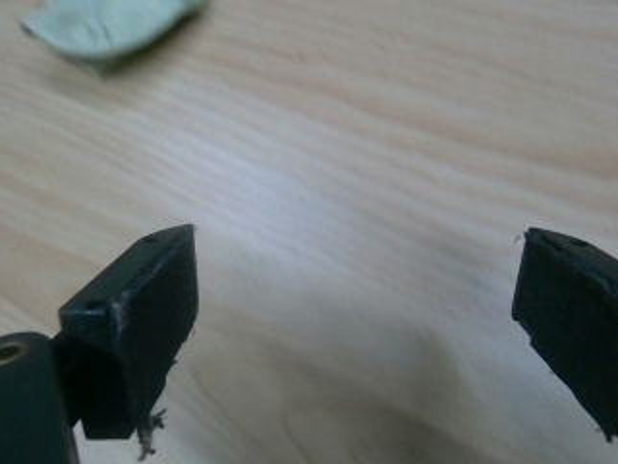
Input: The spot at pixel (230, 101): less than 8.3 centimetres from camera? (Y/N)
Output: N
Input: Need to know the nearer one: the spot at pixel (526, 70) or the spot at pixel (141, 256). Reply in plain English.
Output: The spot at pixel (141, 256), it seems.
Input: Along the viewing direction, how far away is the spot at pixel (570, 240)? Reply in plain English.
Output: Roughly 8.5 centimetres.
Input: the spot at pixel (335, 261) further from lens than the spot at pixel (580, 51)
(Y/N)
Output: N
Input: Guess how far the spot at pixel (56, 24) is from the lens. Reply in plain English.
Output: 18.6 centimetres, roughly.
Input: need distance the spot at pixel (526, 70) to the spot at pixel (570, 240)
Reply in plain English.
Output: Somewhere around 11.9 centimetres.
